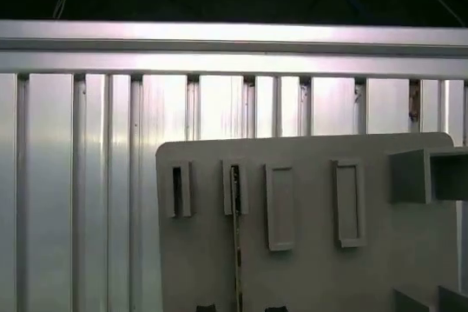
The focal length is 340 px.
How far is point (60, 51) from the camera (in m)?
0.242
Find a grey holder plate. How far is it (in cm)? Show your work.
Position in the image: (337, 241)
Edges: (163, 269), (457, 257)
Size in the image = sqrt((457 - 163)**2 + (269 - 257)**2) = 294 px
Actual size ~ 20.5 cm
Depth = focal length * actual size / size in the image = 340 * 20.5 / 294 = 23.7 cm
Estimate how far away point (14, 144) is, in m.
0.241
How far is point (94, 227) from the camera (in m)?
0.243
